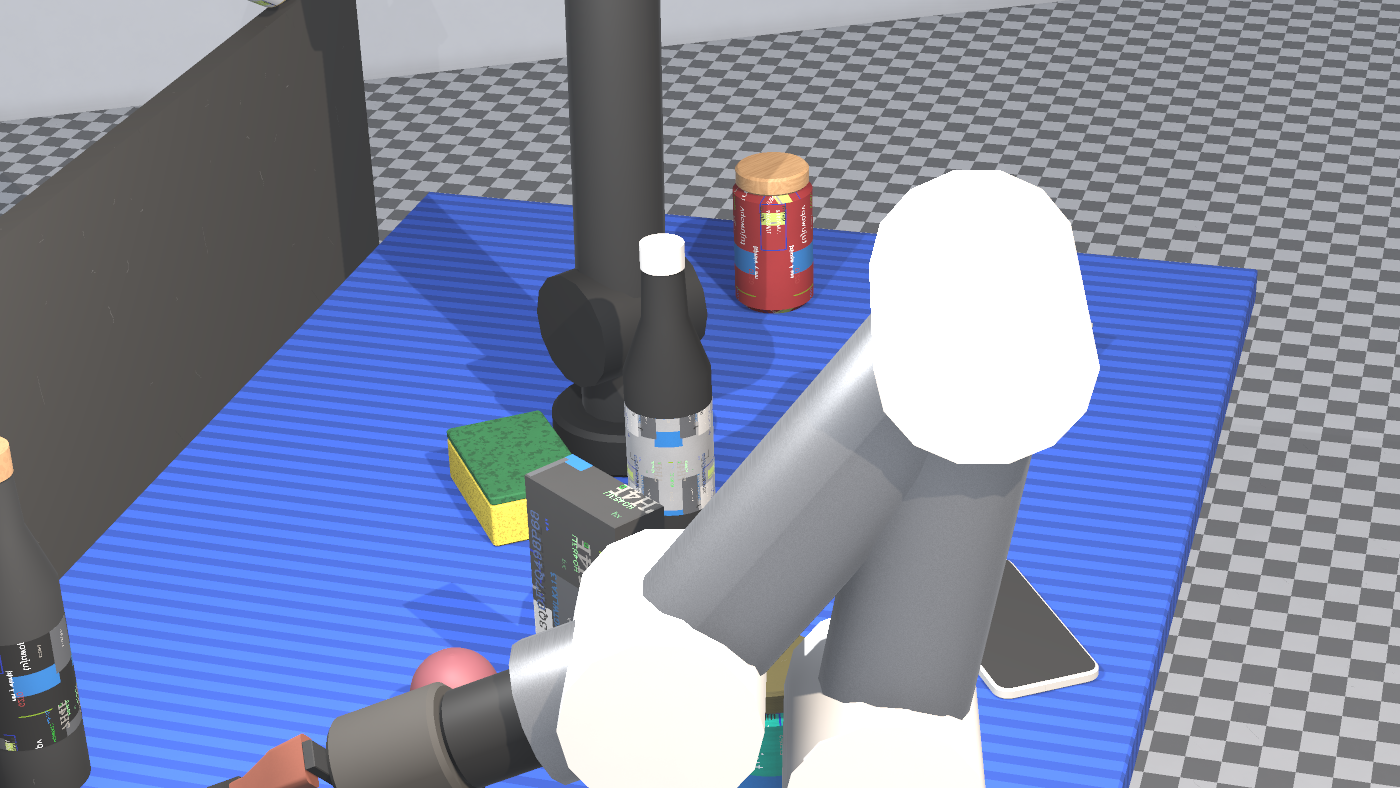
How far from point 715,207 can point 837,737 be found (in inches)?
134.29

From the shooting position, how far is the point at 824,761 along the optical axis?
1.308 meters

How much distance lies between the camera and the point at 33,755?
5.207ft

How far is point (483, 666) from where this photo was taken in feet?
5.355

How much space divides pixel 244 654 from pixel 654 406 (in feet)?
1.038

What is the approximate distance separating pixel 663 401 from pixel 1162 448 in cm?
41.1

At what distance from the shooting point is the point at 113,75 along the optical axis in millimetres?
5160

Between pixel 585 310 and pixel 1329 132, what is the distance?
328.5cm

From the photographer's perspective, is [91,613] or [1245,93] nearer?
[91,613]

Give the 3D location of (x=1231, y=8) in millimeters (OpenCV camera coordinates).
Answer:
(1105, -801, 5495)

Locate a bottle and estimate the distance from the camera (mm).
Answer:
(668,391), 1761 mm

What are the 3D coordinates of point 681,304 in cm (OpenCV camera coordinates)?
(-1.2, -5.9, 175.3)

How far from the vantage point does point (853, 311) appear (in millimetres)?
2167

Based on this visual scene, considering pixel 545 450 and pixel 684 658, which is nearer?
pixel 684 658

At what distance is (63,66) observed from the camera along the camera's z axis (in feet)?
16.826

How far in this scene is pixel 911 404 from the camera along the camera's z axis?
3.980 ft

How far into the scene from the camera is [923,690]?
130.7 centimetres
